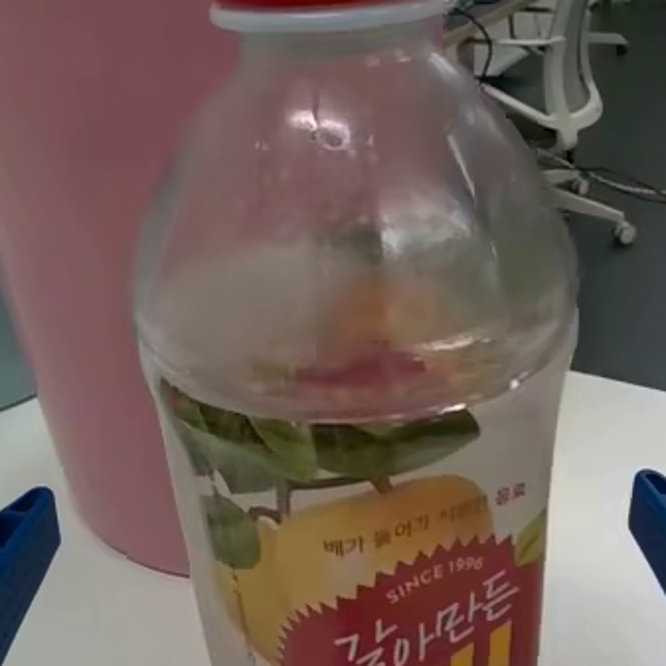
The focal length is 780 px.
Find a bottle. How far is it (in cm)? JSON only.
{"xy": [356, 327], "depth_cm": 9.4}
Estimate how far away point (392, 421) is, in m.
0.096
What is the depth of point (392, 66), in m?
0.094
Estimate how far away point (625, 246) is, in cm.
229.4
